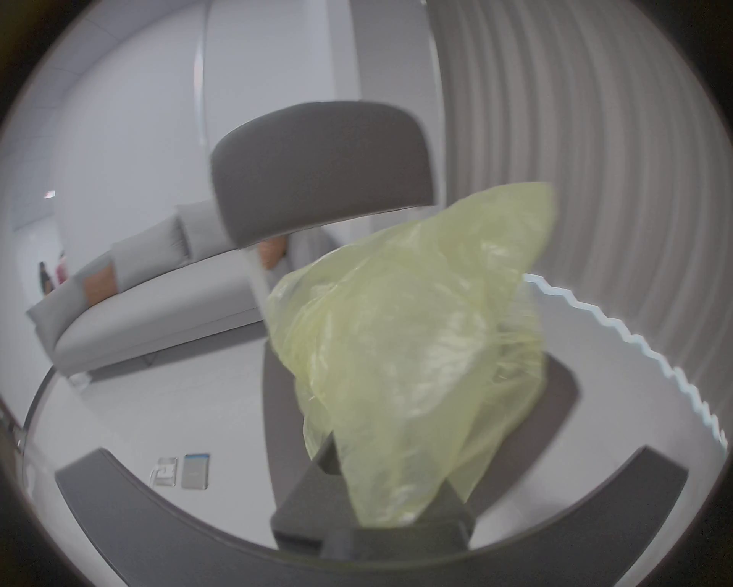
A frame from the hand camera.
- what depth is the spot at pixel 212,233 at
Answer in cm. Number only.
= 101.9
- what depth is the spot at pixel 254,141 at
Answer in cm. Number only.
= 21.7
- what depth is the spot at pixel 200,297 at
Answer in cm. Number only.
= 74.5
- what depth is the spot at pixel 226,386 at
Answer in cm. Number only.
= 72.7
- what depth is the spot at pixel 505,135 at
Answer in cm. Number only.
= 100.0
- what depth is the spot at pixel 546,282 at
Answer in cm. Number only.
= 110.2
